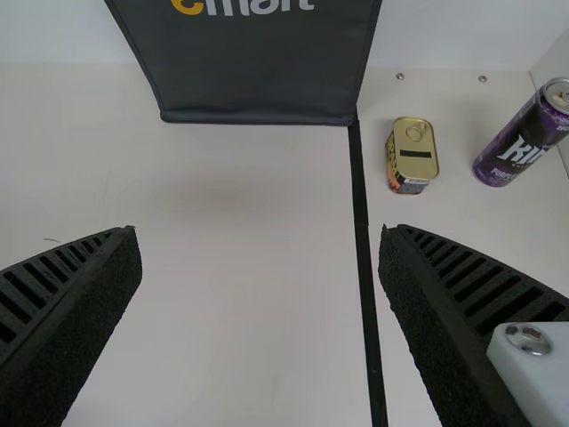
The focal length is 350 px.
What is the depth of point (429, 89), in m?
0.583
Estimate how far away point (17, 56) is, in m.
0.587
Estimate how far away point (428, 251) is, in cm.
9.7
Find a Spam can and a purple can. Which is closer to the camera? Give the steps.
Spam can: pixel (412, 157), depth ≈ 46.7 cm
Purple can: pixel (524, 138), depth ≈ 41.2 cm
Compare the depths: 41.2 < 46.7
Answer: purple can
